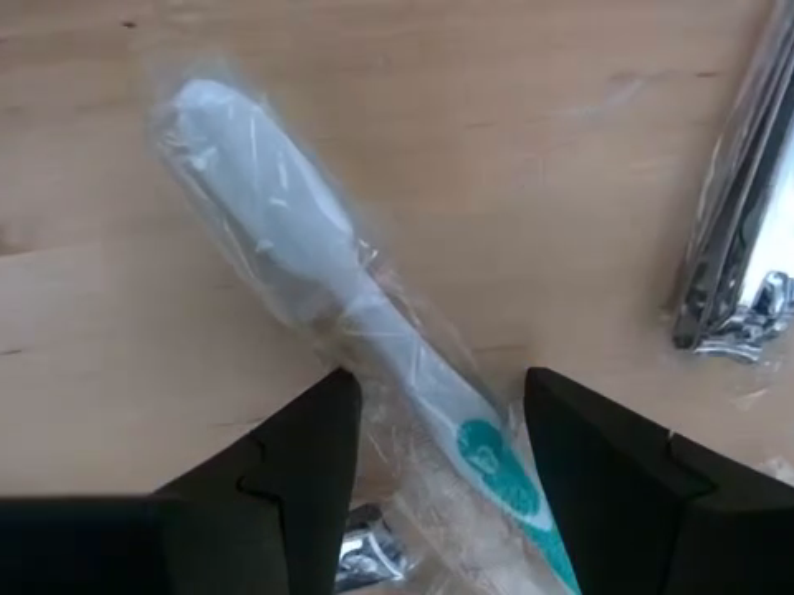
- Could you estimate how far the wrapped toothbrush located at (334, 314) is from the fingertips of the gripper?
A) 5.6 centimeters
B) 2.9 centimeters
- B
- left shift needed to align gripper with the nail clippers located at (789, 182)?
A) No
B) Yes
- A
